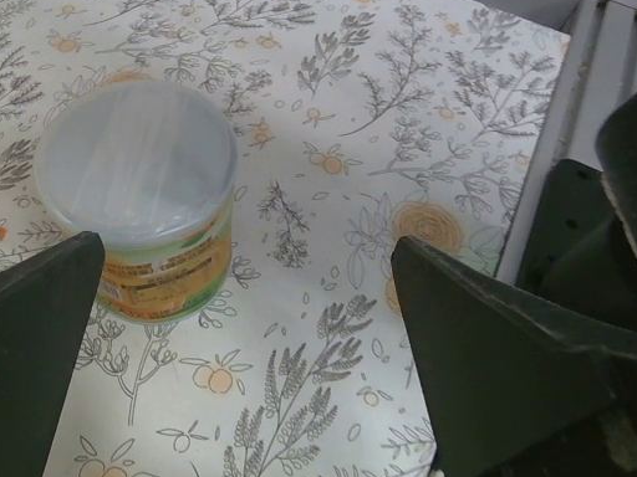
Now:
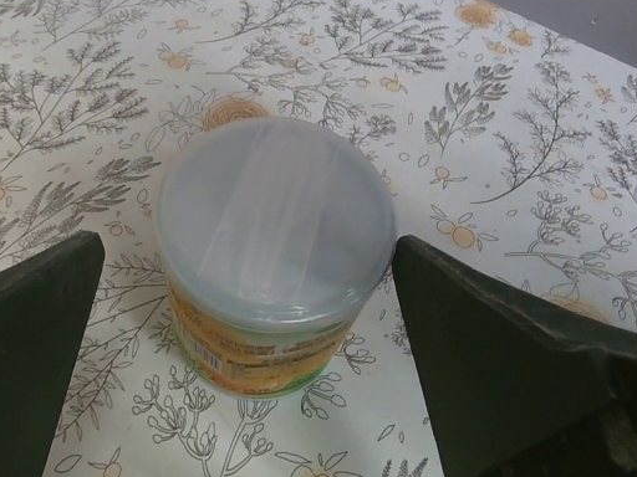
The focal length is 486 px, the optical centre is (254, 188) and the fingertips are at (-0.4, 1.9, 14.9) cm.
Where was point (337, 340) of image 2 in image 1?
[213, 258]
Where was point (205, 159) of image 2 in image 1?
[72, 120]
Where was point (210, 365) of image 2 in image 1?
[114, 297]
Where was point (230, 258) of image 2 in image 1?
[97, 195]
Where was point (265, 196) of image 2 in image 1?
[125, 143]
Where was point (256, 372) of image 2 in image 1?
[149, 293]
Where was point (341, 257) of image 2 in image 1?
[193, 182]
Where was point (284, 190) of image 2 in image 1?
[140, 136]
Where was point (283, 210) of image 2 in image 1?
[140, 152]
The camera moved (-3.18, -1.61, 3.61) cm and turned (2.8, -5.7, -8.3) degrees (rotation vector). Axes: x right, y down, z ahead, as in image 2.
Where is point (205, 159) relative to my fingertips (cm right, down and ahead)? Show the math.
Match in image 1: (72, 120)
Lens distortion: small
Without the rotation = (72, 120) rotated by (-2.8, 5.7, 8.3) degrees = (136, 125)
Shift in x = 136 - 205 = -69 px
Pixels from centre = 136 - 254 = -118 px
Depth = (focal length * move right - pixels from centre * move ahead) / shift = (486 * (-3.18) - (-118) * 3.61) / (-69) = (-1545.48 - (-425.98)) / (-69) = -1119.5 / (-69) = 16.2 cm
Right of the camera = (x - centre x) * depth / focal length = (205 - 254) * 16.2 / 486 = -1.6 cm
Down from the camera = (y - centre y) * depth / focal length = (159 - 188) * 16.2 / 486 = -1.0 cm
Offset = (right, down, depth) - fingertips = (-1.6, -1.0, 16.2) - (-0.4, 1.9, 14.9) = (-1.2, -2.9, 1.3) cm
If I closed now, would that point be between the fingertips? no
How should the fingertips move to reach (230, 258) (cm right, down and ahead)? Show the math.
Match in image 1: (97, 195)
Lens distortion: small
Without the rotation = (97, 195) rotated by (-2.8, 5.7, 8.3) degrees = (148, 199)
Shift in x = 148 - 230 = -82 px
Pixels from centre = 148 - 254 = -106 px
Depth = (focal length * move right - pixels from centre * move ahead) / shift = (486 * (-3.18) - (-106) * 3.61) / (-82) = (-1545.48 - (-382.66)) / (-82) = -1162.82 / (-82) = 14.2 cm
Right of the camera = (x - centre x) * depth / focal length = (230 - 254) * 14.2 / 486 = -0.7 cm
Down from the camera = (y - centre y) * depth / focal length = (258 - 188) * 14.2 / 486 = 2.0 cm
Offset = (right, down, depth) - fingertips = (-0.7, 2.0, 14.2) - (-0.4, 1.9, 14.9) = (-0.3, 0.1, -0.7) cm
If I closed now, would that point be between the fingertips? yes
